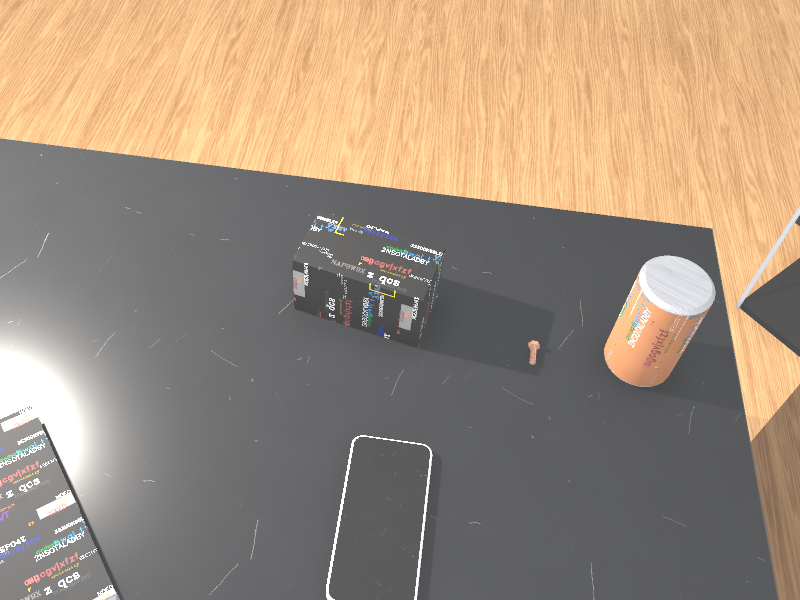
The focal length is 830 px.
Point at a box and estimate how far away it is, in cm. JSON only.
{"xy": [367, 278], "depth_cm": 75.1}
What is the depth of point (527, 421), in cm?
75.9
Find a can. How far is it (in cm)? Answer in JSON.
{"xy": [658, 320], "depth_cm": 71.1}
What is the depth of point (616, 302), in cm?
85.3
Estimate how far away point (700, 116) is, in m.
2.286
